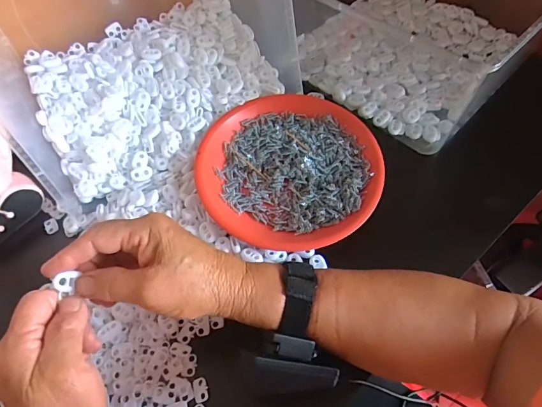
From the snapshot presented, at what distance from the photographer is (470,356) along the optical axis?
0.898 feet

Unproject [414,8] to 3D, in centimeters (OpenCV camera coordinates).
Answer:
(20.5, -27.8, 54.8)

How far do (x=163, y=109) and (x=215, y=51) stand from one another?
9.5 centimetres

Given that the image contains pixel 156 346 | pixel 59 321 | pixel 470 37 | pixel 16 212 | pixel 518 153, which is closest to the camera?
pixel 59 321

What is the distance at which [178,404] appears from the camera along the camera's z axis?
318 millimetres

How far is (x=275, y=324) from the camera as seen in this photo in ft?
0.92

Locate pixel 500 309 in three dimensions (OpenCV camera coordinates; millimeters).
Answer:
(163, 75, 272)

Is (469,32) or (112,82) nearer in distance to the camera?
(112,82)

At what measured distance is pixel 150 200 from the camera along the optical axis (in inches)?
15.92

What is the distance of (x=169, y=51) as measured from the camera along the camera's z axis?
447 millimetres

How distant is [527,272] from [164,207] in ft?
1.82

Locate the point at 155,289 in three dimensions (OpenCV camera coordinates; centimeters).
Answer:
(-7.7, 5.8, 25.7)

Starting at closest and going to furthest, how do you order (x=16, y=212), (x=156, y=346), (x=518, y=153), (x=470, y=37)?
(x=156, y=346)
(x=16, y=212)
(x=470, y=37)
(x=518, y=153)

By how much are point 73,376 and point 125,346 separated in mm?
111

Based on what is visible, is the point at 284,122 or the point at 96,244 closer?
the point at 96,244

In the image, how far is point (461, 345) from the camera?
0.888ft

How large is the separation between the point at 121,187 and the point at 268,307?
23.5 cm

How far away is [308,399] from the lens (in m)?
0.34

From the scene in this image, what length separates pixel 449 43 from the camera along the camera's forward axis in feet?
1.70

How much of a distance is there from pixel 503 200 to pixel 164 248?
0.61m

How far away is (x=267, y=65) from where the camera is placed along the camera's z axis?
47.0cm

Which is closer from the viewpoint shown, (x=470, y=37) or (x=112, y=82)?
(x=112, y=82)

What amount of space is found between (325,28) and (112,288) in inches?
18.13
